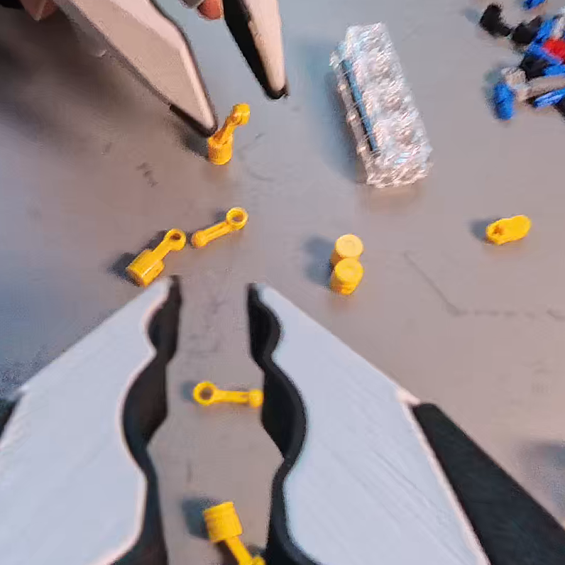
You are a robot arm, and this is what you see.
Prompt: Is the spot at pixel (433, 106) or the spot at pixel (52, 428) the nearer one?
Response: the spot at pixel (52, 428)

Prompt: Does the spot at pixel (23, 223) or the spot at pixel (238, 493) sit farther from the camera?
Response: the spot at pixel (23, 223)

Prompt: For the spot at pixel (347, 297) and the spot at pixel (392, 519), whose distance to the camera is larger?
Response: the spot at pixel (347, 297)

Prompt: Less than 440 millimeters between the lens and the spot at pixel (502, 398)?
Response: yes

